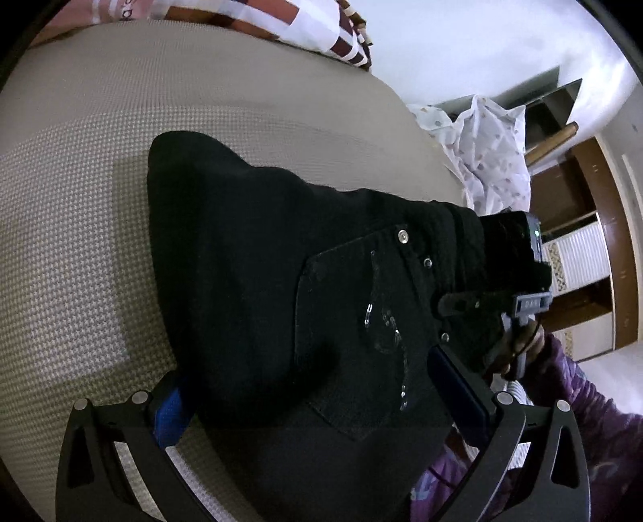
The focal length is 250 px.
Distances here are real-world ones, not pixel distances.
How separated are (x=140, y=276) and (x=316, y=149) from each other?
0.173 meters

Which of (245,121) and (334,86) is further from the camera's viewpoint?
(334,86)

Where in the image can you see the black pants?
(281, 289)

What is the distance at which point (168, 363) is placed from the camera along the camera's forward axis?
0.298ft

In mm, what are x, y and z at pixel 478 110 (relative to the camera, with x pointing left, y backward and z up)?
(-690, -765, 717)

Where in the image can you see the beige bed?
(80,200)

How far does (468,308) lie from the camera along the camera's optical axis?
6.97 inches

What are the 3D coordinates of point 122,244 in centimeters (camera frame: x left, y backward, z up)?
(9.5, -9.0, 1.3)

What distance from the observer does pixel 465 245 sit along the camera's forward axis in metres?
0.206

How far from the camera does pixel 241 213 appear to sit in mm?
96

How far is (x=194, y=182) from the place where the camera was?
0.083 m

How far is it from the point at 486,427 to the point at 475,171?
1.077 meters

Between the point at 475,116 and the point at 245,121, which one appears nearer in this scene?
the point at 245,121

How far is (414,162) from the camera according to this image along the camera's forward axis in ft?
1.175

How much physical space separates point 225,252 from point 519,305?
218 mm

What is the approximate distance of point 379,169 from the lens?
10.31 inches

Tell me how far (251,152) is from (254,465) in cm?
18.7

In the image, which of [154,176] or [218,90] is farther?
[218,90]

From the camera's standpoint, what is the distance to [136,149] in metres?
0.101
